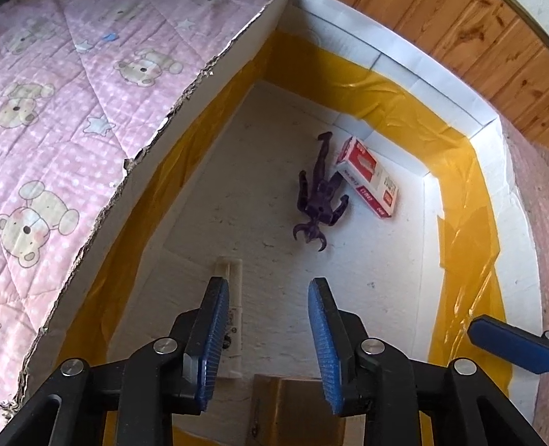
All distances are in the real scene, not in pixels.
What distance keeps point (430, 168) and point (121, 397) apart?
0.336m

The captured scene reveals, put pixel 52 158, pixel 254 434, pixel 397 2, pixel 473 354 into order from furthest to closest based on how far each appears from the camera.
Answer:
pixel 397 2
pixel 52 158
pixel 473 354
pixel 254 434

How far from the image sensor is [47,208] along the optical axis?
0.180 m

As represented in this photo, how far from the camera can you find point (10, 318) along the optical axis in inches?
5.61

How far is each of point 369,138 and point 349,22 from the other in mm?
126

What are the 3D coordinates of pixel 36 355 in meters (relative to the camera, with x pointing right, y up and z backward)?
(-0.063, -0.037, -0.061)

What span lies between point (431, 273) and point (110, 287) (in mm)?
258

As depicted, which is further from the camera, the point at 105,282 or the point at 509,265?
the point at 509,265

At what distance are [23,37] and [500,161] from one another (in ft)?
1.657

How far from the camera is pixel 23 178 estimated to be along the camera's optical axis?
0.180 metres

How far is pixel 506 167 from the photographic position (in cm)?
20.3

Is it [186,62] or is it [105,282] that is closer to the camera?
[105,282]

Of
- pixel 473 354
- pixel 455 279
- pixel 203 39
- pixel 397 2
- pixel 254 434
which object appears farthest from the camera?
pixel 397 2

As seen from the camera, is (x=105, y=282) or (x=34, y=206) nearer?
(x=105, y=282)

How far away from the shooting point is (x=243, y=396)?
0.178 metres

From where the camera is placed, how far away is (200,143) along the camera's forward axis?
172 millimetres

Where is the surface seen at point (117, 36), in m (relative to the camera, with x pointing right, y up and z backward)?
(-0.171, 0.202, -0.267)

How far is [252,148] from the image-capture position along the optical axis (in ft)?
0.846

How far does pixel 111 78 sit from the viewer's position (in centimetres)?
24.2

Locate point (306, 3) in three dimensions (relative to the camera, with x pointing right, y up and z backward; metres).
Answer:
(0.027, 0.173, -0.204)

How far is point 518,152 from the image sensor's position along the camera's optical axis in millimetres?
506

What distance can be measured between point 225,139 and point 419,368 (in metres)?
0.225

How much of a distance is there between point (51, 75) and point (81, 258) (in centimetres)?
26.4
